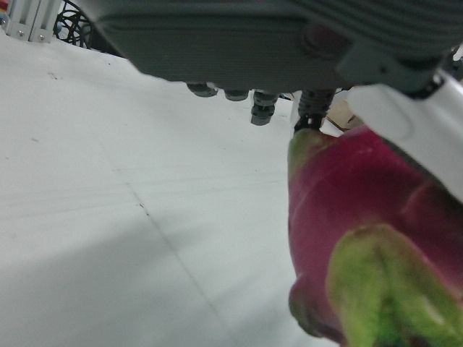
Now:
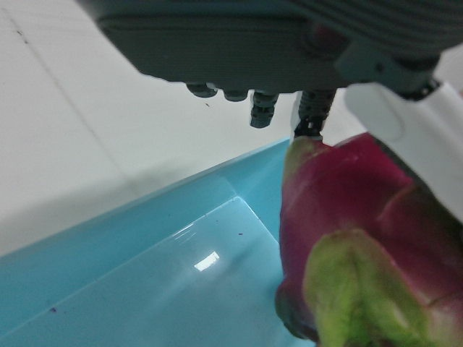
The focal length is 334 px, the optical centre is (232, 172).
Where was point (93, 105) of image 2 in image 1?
[208, 273]
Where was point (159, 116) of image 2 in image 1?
[261, 274]
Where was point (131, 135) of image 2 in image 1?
[243, 303]
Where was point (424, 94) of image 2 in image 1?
on the gripper
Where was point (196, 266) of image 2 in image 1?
out of view
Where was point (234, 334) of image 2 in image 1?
out of view
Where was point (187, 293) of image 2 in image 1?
out of view
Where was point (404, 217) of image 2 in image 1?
on the gripper
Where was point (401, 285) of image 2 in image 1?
on the gripper
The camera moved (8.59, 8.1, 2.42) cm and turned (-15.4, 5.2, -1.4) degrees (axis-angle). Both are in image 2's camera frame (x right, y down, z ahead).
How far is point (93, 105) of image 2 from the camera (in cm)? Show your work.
Same point in image 1: (208, 273)
Lens distortion: small
With the camera's turn undone = (208, 273) rotated by (15.4, -5.2, 1.4) degrees = (177, 180)
Parallax in x = 177 - 93 = 84 px
Pixels from centre = 177 - 232 = -55 px
Depth = (focal length * move right - pixels from centre * move ahead) / parallax = (334 * 8.59 - (-55) * 2.42) / 84 = (2869.06 - (-133.1)) / 84 = 3002.16 / 84 = 35.7 cm
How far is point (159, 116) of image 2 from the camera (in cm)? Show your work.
Same point in image 1: (261, 274)
Lens distortion: small
With the camera's turn undone = (261, 274) rotated by (15.4, -5.2, 1.4) degrees = (229, 181)
Parallax in x = 229 - 159 = 70 px
Pixels from centre = 229 - 232 = -3 px
Depth = (focal length * move right - pixels from centre * move ahead) / parallax = (334 * 8.59 - (-3) * 2.42) / 70 = (2869.06 - (-7.26)) / 70 = 2876.32 / 70 = 41.1 cm
